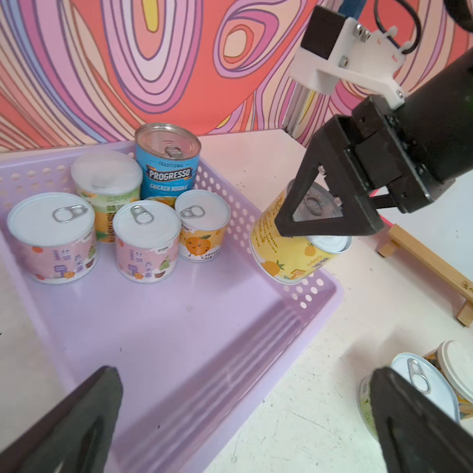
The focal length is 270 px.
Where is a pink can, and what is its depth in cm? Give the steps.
Pixel: (50, 222)
Opposite edges: (49, 193), (55, 283)
Span in the image = sqrt((55 - 49)**2 + (283 - 193)**2) = 90 px
Real span ~ 9.3 cm
Distance = focal length * real span / span in the image = 270 * 9.3 / 90 = 27.9 cm
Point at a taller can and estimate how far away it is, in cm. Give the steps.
Pixel: (168, 148)
Opposite edges: (136, 159), (196, 169)
Span in the image = sqrt((196 - 136)**2 + (169 - 159)**2) = 61 px
Real span ~ 7.4 cm
Distance = focal length * real span / span in the image = 270 * 7.4 / 61 = 32.8 cm
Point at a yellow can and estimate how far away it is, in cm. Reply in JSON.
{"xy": [289, 257], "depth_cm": 24.3}
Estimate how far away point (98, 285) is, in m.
0.304
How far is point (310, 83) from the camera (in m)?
0.210
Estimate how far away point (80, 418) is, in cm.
7.9
